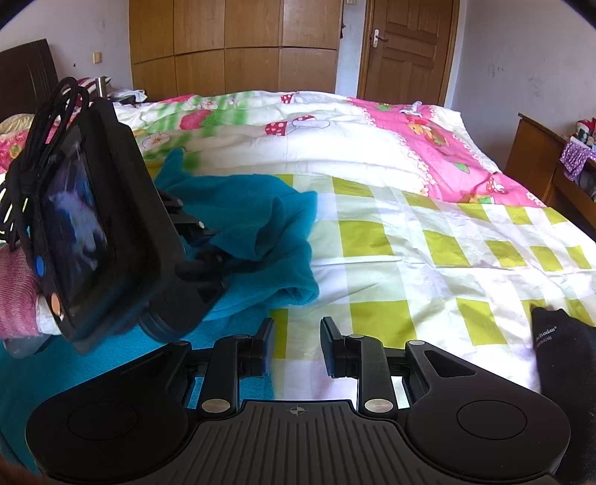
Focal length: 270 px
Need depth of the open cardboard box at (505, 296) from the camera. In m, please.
No open cardboard box in this image
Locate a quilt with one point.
(409, 239)
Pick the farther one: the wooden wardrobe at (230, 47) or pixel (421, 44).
pixel (421, 44)
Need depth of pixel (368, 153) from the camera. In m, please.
0.44
